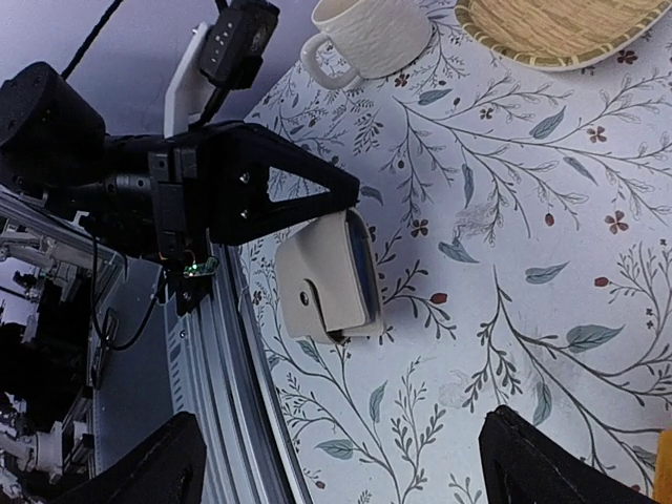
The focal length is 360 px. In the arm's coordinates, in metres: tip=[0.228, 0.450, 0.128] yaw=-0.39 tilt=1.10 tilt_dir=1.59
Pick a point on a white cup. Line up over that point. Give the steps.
White cup: pixel (379, 36)
Spot straight below the gripper: (473, 423)
Offset right in the picture ≈ 0.005 m, ignoring height (the point only appears left of the landing spot because of the viewpoint)
Offset up in the picture ≈ 0.314 m
Picture right, in the arm's axes = (cos(yaw), sin(yaw)) = (cos(-0.39), sin(-0.39)) = (0.925, -0.380)
Picture up, in the arm's axes = (-sin(yaw), cos(yaw)) = (0.380, 0.925)
Move = offset right × picture right + offset up × picture up = 0.005 × (0.925, -0.380) + 0.314 × (0.380, 0.925) = (0.124, 0.289) m
Target = tip + move = (0.228, 0.450) + (0.124, 0.289) = (0.352, 0.739) m
Length of the move = √(0.124² + 0.289²) = 0.314 m
Lined up to begin with (within 0.02 m)? 0.314 ≥ 0.02, so no
